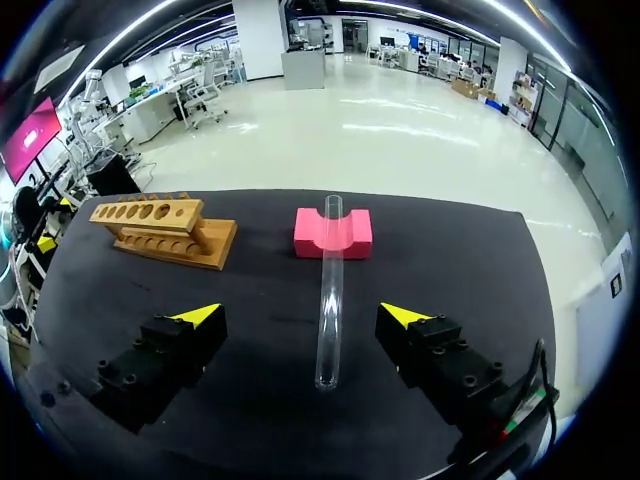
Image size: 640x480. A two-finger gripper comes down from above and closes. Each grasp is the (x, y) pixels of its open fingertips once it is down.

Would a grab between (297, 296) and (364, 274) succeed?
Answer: Yes

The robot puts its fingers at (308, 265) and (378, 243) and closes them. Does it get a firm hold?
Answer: Yes

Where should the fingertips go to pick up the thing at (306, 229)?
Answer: [[310, 276], [352, 272]]

